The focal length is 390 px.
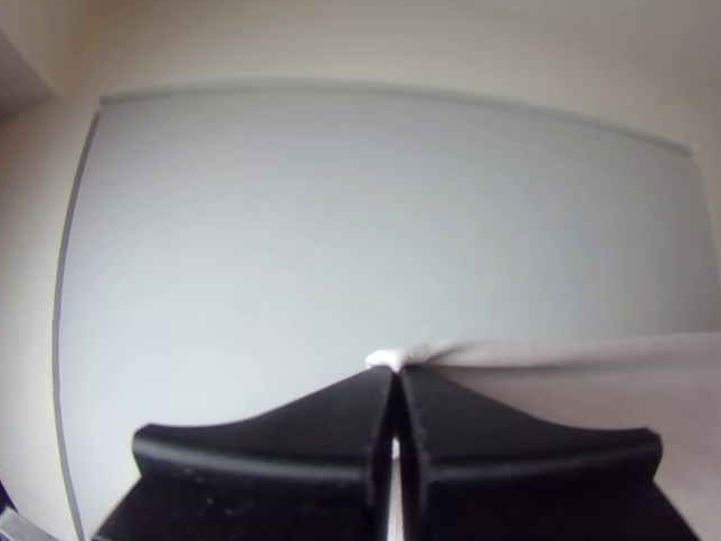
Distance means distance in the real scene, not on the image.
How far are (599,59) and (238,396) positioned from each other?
53.77 inches

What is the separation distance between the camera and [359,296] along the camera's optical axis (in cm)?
75.4

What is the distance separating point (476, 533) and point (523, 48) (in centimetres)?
117.3

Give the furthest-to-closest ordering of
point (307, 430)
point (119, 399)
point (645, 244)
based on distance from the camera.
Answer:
point (645, 244), point (119, 399), point (307, 430)

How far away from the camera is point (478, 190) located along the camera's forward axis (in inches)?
31.94

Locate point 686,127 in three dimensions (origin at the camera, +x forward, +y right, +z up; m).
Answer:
(0.902, 1.108, 0.501)

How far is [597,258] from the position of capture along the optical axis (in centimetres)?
78.9

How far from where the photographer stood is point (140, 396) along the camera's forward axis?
2.285 ft

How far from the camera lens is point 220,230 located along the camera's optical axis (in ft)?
2.546

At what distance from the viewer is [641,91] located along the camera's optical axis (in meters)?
0.908

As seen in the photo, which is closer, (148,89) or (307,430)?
(307,430)

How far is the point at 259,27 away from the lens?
0.865 metres

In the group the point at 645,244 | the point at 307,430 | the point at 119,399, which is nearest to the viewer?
the point at 307,430

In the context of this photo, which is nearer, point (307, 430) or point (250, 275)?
point (307, 430)

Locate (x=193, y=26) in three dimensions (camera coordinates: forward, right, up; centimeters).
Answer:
(86.3, -49.0, 68.8)

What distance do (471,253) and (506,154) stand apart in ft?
0.881

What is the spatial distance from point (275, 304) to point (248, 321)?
64mm

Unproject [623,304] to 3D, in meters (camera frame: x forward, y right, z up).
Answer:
(0.767, 0.626, -0.083)

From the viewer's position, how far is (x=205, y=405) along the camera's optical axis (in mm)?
699

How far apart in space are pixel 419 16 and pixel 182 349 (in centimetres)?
102.3

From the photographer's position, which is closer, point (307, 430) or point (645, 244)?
point (307, 430)

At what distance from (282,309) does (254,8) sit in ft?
2.746

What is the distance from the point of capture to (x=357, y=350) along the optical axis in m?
0.732
